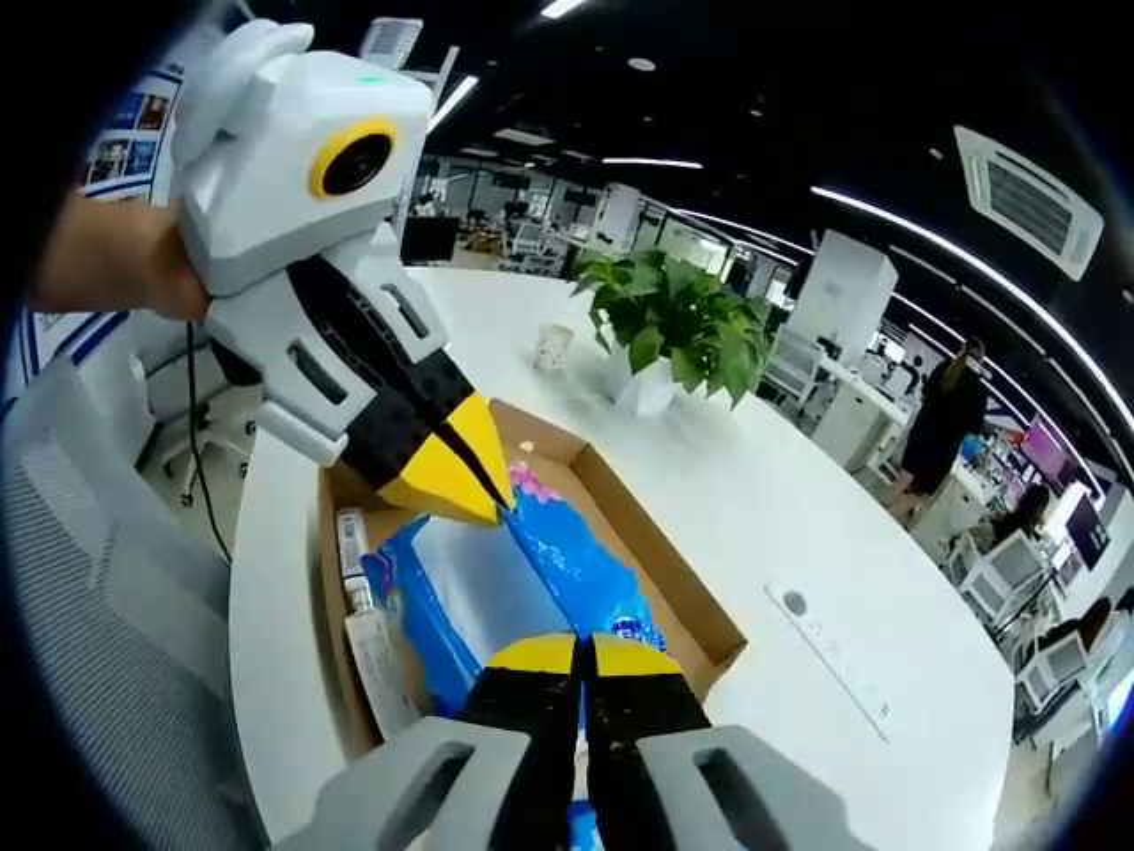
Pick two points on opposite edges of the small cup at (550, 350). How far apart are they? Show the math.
Physical span ≈ 9.9 cm
Edge pixels: (544, 370), (559, 324)
Span in pixels = √((559 - 544)² + (370 - 324)²) = 48 px
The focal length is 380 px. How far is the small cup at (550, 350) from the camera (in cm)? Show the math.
Depth = focal length × physical span / span in pixels = 380 × 9.9 / 48 = 78.4 cm
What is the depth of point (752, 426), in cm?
83.4
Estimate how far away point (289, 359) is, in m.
0.09
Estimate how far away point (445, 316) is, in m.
0.86
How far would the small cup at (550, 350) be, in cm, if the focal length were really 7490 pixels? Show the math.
Depth = focal length × physical span / span in pixels = 7490 × 9.9 / 48 = 1544.8 cm
